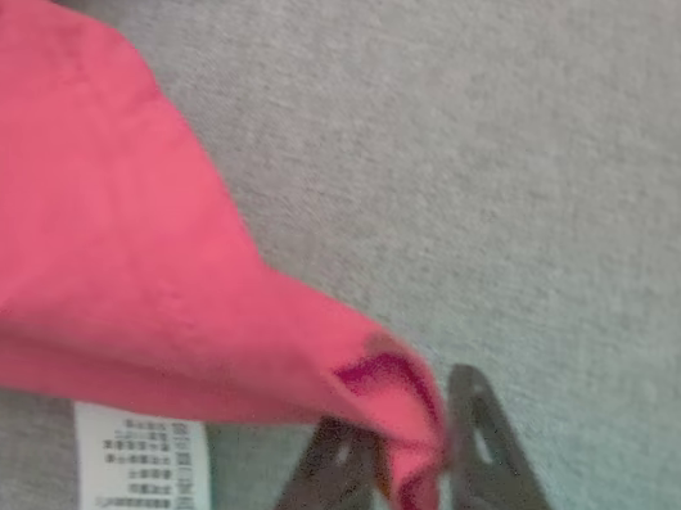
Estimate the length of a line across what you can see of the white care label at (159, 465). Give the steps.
Real size ≈ 2.6 cm
Opposite edges: (77, 465), (210, 465)
Size in pixels = 210 - 77 = 133 px
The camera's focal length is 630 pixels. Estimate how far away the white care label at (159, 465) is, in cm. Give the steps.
Depth = focal length × real size / size in pixels = 630 × 2.6 / 133 = 12.3 cm
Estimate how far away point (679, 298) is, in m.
0.154
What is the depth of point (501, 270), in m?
0.151
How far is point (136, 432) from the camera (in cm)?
12.9
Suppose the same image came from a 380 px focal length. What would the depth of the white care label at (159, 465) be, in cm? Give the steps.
Depth = focal length × real size / size in pixels = 380 × 2.6 / 133 = 7.4 cm
